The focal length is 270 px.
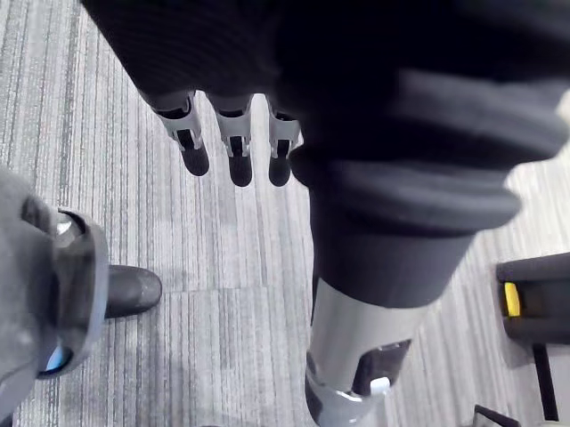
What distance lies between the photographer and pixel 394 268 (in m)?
0.065

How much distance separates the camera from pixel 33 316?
10.1 centimetres

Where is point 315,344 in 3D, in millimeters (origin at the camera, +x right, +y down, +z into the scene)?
(8, 41, 89)

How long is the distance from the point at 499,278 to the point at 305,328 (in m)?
0.888

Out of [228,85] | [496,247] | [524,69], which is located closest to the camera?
[524,69]

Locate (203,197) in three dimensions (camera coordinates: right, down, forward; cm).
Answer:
(-15.0, -4.1, 46.1)

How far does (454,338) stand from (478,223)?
88.8cm

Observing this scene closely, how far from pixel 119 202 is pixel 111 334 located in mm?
183

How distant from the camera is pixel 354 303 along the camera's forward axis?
72mm

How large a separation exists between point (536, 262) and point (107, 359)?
4.442 ft

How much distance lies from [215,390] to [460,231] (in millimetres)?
466

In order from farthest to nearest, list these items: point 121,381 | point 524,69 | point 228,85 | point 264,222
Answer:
point 264,222
point 121,381
point 228,85
point 524,69

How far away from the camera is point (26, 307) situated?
98 millimetres

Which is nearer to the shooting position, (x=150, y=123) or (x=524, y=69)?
(x=524, y=69)

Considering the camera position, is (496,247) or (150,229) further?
(496,247)

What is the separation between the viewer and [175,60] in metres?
0.067

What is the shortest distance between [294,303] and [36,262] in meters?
0.445

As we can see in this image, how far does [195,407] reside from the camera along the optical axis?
1.306 feet

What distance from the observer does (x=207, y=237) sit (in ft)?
1.487

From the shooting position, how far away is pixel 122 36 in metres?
0.062

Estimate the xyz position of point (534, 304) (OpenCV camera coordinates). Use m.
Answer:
(0.917, 0.311, 1.012)

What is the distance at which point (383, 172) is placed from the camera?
0.182ft

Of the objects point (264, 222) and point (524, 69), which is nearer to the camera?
point (524, 69)
